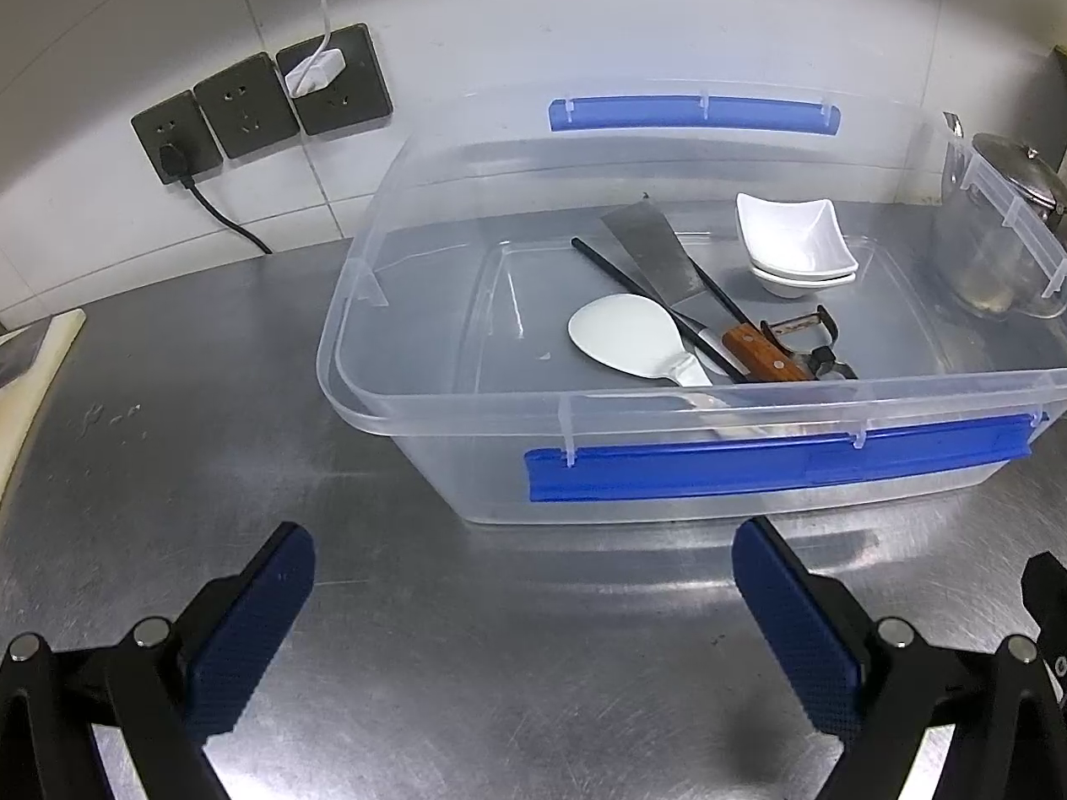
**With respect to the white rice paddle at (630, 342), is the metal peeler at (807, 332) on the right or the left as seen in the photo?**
Right

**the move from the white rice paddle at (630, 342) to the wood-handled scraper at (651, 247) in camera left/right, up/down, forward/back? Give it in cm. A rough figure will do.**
Right 3 centimetres, up 8 centimetres, forward 5 centimetres

